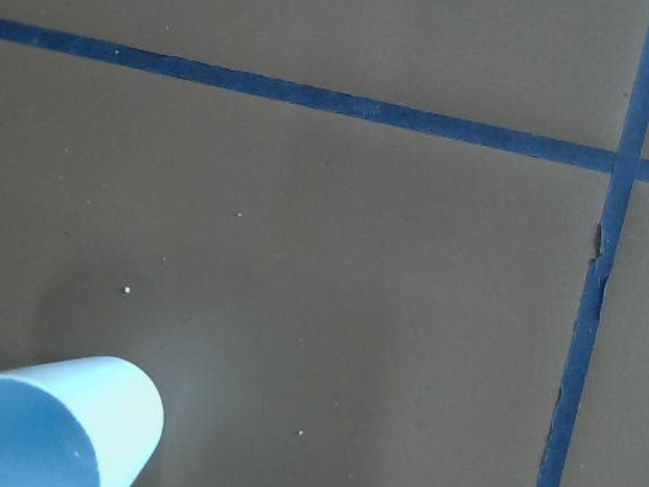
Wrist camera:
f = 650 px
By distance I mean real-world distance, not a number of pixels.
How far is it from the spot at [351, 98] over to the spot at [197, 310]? around 124 millimeters
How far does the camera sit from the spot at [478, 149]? around 294 millimeters
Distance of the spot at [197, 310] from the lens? around 316 millimeters
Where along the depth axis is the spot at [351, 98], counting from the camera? around 301 millimeters
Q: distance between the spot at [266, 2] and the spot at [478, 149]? around 121 millimeters
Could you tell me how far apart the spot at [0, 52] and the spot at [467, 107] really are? around 227 millimeters
